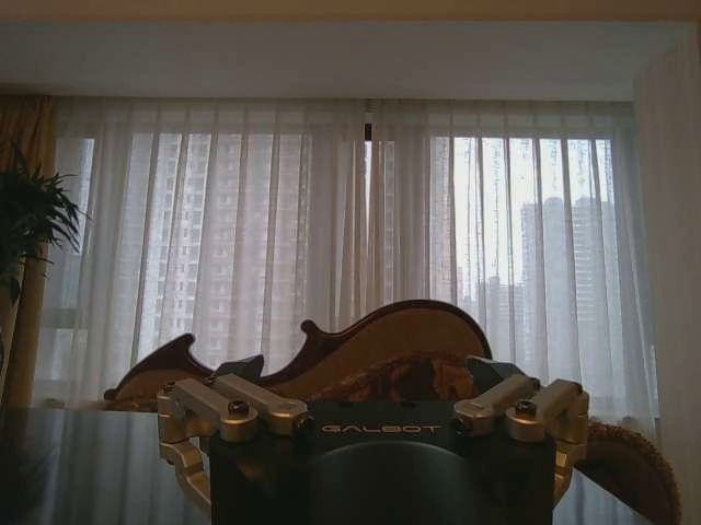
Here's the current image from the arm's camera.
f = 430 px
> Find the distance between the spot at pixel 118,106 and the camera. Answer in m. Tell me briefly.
The depth of the spot at pixel 118,106 is 2.79 meters.
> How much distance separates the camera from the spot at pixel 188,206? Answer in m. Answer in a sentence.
The range from the camera to the spot at pixel 188,206 is 2.68 meters.
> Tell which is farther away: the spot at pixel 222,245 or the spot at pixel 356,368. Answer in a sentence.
Seen from the camera, of the spot at pixel 222,245 and the spot at pixel 356,368 the further one is the spot at pixel 222,245.
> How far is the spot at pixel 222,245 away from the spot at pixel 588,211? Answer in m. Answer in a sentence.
Between the spot at pixel 222,245 and the spot at pixel 588,211, the distance is 2.26 meters.
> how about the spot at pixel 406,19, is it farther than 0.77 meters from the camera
Yes
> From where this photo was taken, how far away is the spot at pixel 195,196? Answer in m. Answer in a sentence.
The distance between the camera and the spot at pixel 195,196 comes out to 2.68 meters.
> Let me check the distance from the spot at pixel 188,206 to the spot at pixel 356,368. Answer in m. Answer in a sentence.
The distance from the spot at pixel 188,206 to the spot at pixel 356,368 is 1.55 meters.
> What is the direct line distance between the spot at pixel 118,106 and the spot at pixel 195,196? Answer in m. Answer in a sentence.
Taking depth into account, the spot at pixel 118,106 and the spot at pixel 195,196 are 0.83 meters apart.
